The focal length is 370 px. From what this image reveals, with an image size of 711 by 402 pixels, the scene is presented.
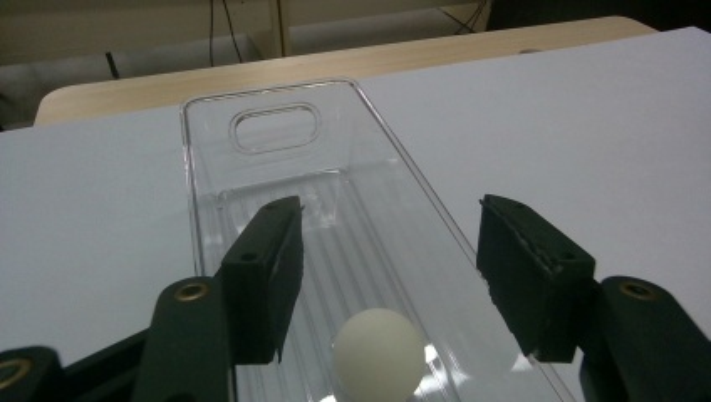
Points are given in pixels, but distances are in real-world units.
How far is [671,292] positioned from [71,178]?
398 millimetres

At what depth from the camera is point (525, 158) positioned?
0.29 meters

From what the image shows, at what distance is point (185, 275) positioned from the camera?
208mm

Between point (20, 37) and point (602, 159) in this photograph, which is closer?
point (602, 159)

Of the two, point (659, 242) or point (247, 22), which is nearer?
point (659, 242)

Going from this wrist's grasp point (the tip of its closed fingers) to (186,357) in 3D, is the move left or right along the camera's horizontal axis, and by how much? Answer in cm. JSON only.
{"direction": "left", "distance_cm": 3.4}

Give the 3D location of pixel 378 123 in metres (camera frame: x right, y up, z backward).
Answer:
(0.012, 0.042, -0.195)

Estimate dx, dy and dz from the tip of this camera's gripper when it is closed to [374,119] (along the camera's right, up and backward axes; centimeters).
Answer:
(0.1, 5.2, -8.5)

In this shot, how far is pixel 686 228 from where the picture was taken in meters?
0.25

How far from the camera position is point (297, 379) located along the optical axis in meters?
0.17

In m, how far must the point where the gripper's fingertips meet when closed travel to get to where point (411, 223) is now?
0.13

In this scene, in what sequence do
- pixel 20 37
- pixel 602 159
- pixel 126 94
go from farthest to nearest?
pixel 20 37 → pixel 126 94 → pixel 602 159

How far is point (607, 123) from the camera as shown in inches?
13.17

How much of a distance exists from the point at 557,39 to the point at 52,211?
594mm

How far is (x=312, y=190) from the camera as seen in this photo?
25.5cm

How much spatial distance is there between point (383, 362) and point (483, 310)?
0.347 ft

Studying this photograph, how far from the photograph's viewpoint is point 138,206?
23.9cm

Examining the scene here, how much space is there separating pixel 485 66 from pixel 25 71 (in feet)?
6.08

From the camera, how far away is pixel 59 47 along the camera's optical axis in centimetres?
113.1

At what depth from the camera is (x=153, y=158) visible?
0.882 ft

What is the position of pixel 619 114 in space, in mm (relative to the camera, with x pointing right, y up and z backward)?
(252, 83, -345)

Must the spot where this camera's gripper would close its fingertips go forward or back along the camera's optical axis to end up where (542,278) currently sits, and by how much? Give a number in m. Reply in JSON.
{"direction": "back", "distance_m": 0.040}

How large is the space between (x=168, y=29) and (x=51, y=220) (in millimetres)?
1209

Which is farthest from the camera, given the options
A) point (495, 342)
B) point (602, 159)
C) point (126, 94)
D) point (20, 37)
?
point (20, 37)

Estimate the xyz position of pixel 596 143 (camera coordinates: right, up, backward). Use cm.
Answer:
(20.8, 5.0, -31.3)

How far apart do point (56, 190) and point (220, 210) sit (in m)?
0.12
